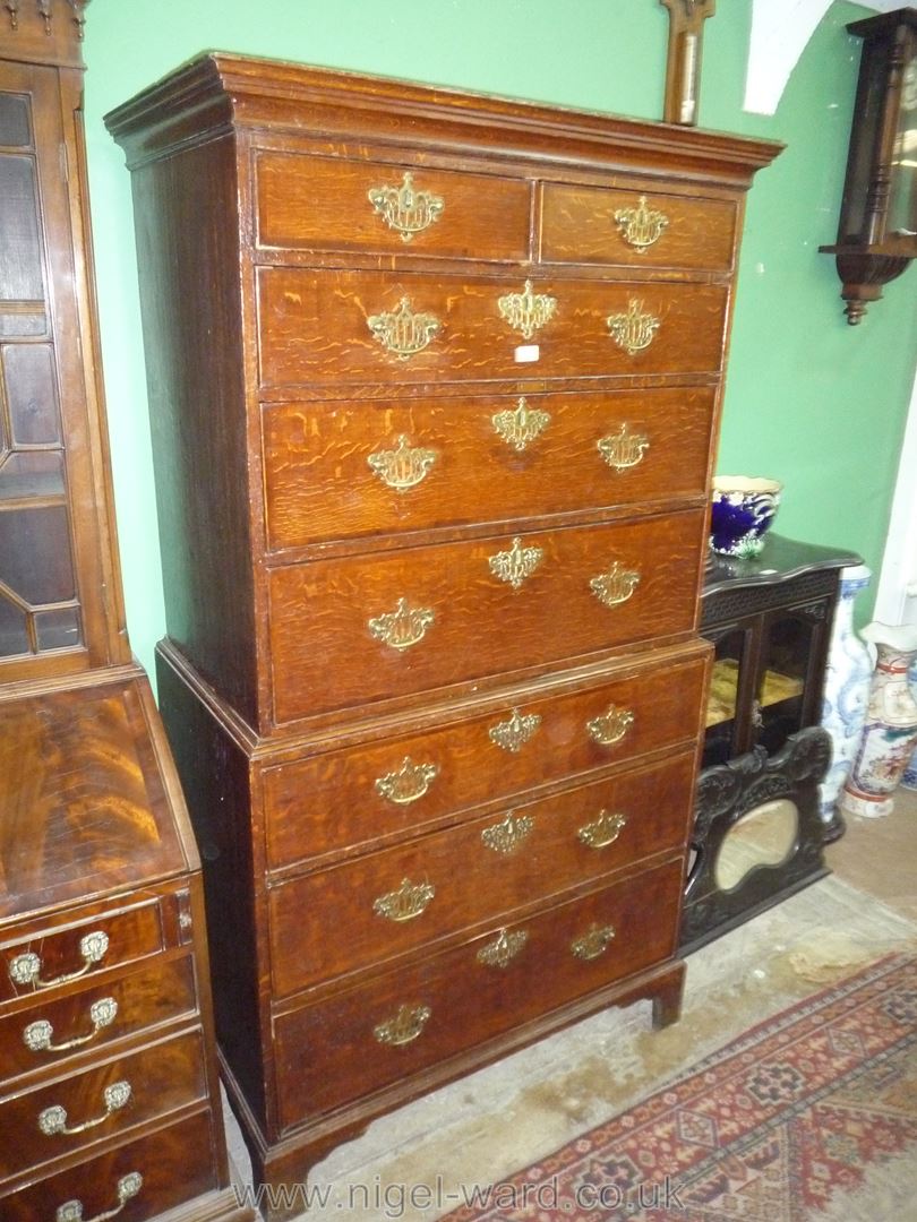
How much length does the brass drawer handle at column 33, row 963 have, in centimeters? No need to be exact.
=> Around 12 cm
